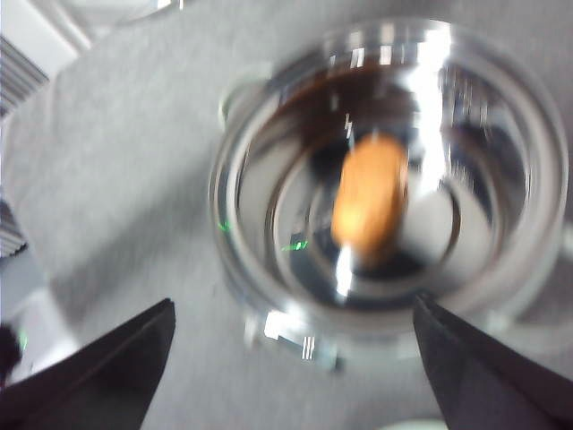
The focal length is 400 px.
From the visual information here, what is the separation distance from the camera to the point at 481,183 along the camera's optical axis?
32.8 centimetres

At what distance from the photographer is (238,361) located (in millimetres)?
382

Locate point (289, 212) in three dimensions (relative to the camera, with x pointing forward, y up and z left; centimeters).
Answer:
(38.1, 0.1, 0.4)

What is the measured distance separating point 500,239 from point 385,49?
170mm

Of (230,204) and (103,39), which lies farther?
(103,39)

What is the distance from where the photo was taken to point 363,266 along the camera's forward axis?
1.164 feet

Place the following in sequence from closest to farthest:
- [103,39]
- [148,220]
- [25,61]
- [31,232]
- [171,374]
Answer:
[171,374]
[148,220]
[31,232]
[103,39]
[25,61]

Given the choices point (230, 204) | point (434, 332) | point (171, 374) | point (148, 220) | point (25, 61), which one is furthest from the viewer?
point (25, 61)

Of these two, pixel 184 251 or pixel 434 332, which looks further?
pixel 184 251

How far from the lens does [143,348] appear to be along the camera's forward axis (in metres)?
0.101

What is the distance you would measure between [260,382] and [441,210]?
0.732ft

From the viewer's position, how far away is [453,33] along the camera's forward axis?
0.935ft

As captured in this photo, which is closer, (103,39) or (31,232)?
(31,232)

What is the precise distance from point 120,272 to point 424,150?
350 millimetres

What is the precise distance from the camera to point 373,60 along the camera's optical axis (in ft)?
1.042

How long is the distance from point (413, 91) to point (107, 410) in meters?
0.310

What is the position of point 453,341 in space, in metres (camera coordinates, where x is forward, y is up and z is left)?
(0.099, -0.031, -0.039)

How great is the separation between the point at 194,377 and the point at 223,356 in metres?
0.034

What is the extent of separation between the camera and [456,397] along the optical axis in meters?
0.100

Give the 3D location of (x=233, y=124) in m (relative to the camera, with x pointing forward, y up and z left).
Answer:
(0.326, 0.072, 0.049)

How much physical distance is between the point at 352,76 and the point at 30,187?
0.472 metres

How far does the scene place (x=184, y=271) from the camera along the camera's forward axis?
1.435ft

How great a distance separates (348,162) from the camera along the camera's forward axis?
0.317 m
